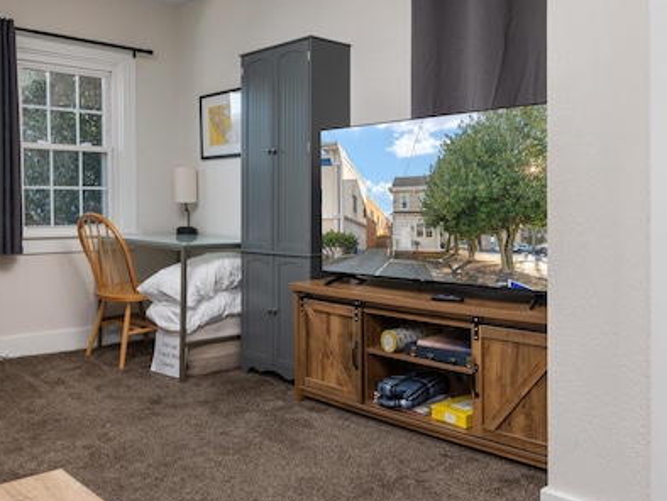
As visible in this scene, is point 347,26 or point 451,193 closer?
point 451,193

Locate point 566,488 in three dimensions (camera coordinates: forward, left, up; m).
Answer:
(2.07, -0.68, -0.69)

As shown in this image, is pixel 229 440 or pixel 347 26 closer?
pixel 229 440

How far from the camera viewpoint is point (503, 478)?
2500mm

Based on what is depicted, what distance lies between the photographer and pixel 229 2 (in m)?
4.68

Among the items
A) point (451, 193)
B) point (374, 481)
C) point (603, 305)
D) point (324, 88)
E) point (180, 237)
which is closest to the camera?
point (603, 305)

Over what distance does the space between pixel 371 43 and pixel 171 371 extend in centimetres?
217

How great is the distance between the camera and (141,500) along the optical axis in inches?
89.4

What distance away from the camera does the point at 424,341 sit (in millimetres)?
2988

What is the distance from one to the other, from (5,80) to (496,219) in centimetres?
315

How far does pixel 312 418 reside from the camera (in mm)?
3146

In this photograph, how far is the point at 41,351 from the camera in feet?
14.5

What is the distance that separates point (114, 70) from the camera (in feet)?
15.8

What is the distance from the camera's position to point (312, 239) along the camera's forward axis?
11.9 feet

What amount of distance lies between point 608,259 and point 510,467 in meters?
1.02

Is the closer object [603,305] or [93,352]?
[603,305]

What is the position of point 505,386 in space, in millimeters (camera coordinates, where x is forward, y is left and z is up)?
(2589, -632, -502)

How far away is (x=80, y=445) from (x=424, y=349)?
1.49 metres

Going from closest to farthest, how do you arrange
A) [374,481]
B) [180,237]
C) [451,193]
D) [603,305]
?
[603,305] → [374,481] → [451,193] → [180,237]

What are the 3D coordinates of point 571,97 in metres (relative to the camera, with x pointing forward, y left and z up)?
(2.00, -0.69, 0.45)

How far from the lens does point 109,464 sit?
2573mm

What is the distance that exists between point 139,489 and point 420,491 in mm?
967

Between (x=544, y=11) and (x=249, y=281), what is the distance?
6.98 feet
